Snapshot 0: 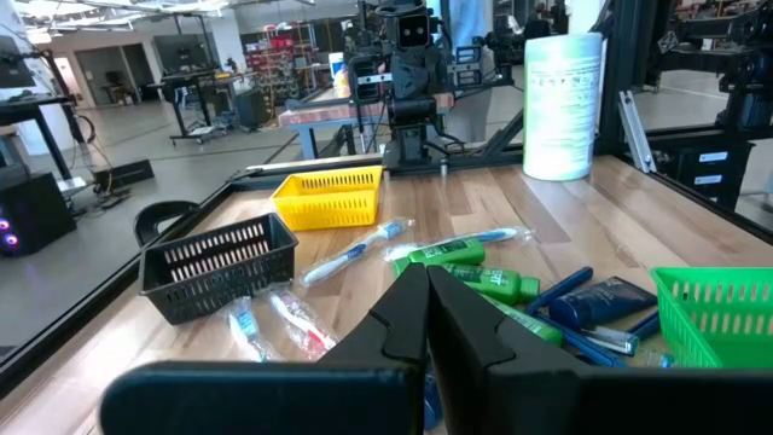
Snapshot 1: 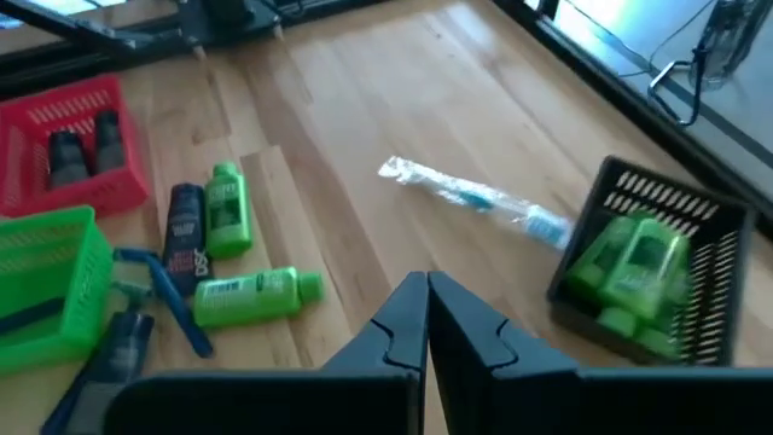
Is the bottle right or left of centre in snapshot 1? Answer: left
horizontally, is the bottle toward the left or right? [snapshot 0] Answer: right
